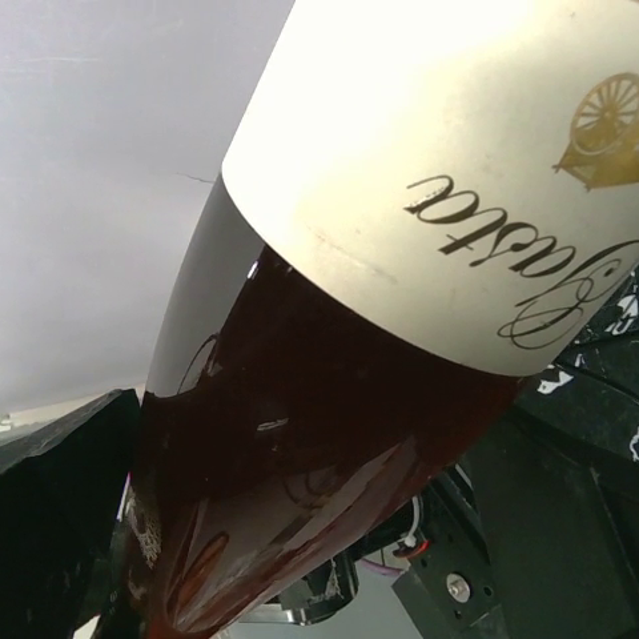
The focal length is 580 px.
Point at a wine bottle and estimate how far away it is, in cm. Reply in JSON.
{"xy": [481, 143], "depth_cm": 7.1}
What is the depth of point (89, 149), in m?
0.457
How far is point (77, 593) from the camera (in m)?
0.107
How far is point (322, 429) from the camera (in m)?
0.090
